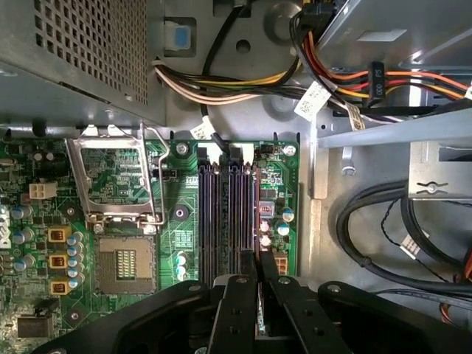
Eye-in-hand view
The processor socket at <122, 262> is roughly 4.0 cm across.
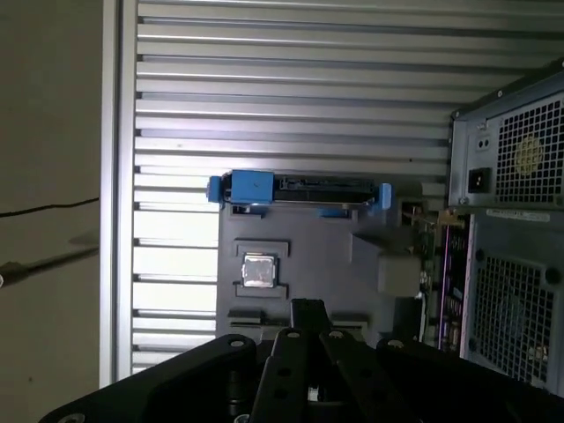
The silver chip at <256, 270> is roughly 3.7 cm across.
